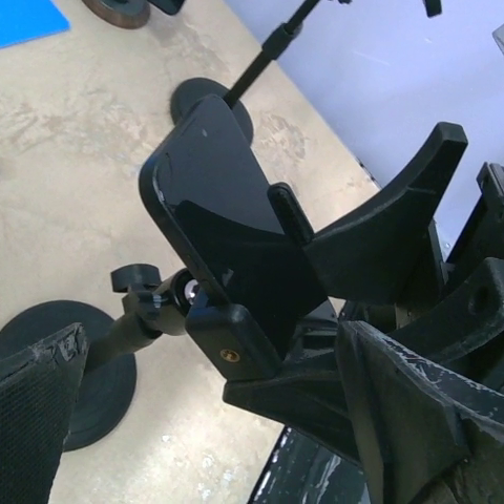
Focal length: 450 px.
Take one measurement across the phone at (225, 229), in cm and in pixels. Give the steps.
True span ≈ 9.6 cm
Edges: (173, 130), (287, 345)
Span in the image = √((287 − 173)² + (345 − 130)²) = 243 px
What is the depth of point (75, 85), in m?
0.45
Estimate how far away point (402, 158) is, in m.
0.75
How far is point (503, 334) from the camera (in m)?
0.12
